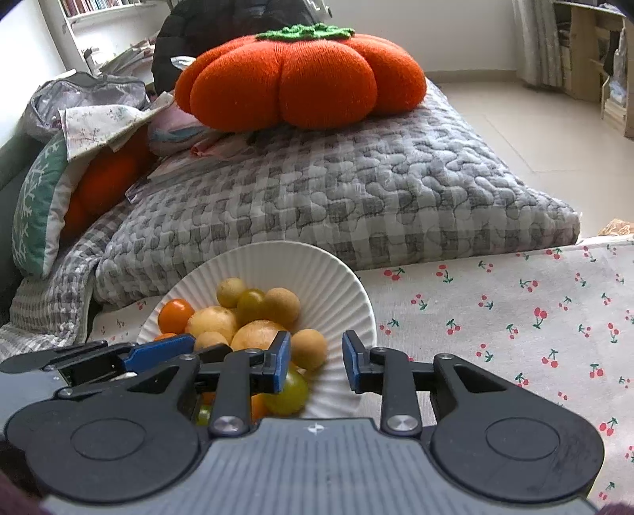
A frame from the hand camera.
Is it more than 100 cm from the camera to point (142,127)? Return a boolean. false
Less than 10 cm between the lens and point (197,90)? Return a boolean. false
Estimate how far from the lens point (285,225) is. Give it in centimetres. approx. 26.3 cm
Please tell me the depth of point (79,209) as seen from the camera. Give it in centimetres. approx. 43.2 cm
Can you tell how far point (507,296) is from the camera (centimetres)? approx. 19.4 cm
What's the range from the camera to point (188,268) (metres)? approx. 0.298 m
